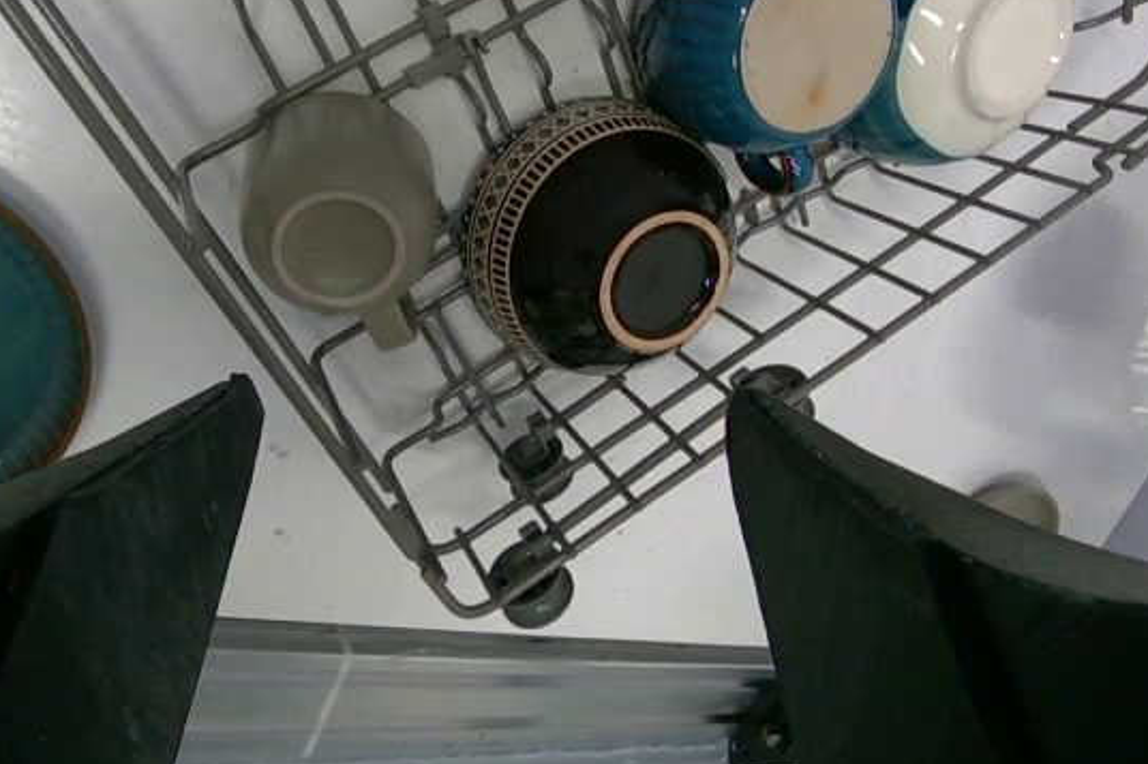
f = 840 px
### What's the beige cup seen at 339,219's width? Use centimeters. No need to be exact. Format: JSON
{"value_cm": 6}

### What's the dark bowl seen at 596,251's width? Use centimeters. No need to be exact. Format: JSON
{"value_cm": 10}

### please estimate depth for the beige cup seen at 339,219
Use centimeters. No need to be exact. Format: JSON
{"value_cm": 25}

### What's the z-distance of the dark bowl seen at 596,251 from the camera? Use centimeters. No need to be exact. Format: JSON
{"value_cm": 29}

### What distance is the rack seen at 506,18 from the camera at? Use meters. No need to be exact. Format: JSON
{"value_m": 0.31}

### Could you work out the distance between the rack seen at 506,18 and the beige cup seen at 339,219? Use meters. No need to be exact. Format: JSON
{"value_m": 0.11}

